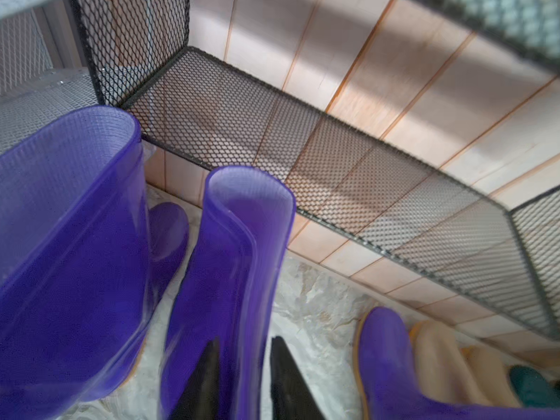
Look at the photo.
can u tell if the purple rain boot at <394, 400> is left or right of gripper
right
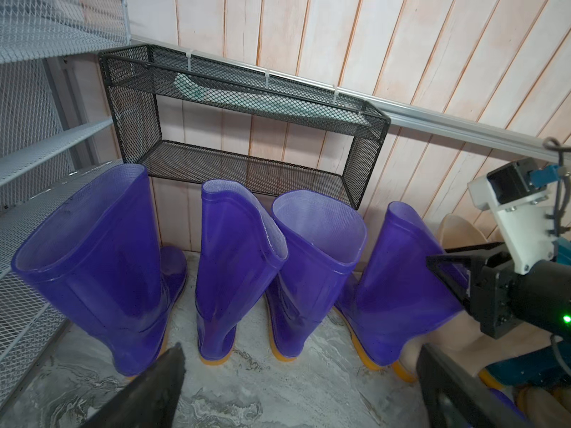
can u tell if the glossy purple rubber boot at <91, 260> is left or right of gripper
left
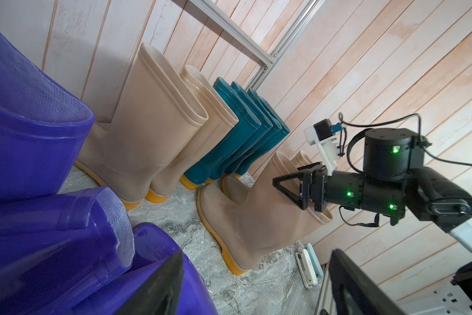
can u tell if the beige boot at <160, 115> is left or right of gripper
left
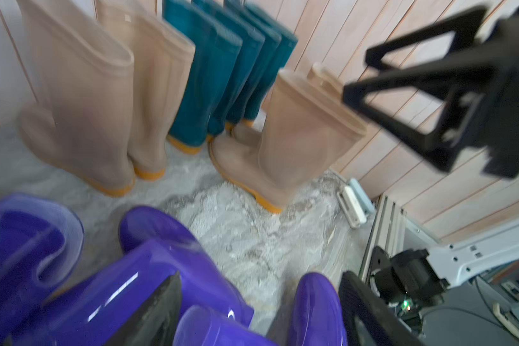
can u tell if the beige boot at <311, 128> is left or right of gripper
right
